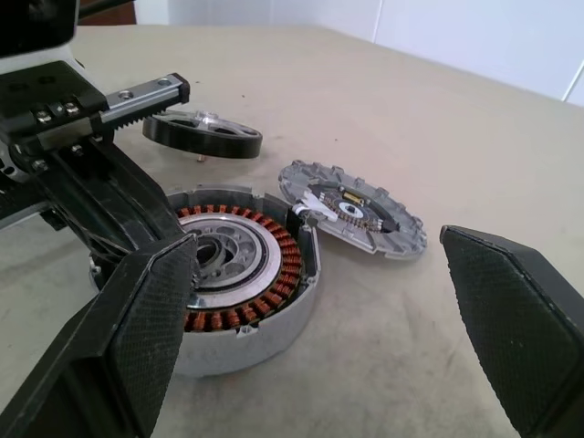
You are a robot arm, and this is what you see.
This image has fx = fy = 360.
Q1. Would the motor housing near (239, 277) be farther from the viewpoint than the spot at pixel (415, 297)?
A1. No

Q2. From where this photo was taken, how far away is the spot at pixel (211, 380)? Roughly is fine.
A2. 4 in

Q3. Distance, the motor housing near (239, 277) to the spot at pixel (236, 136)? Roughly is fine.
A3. 4 in

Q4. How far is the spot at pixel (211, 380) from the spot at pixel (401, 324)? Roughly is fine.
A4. 3 in

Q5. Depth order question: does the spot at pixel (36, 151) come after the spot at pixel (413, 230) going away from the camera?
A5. No

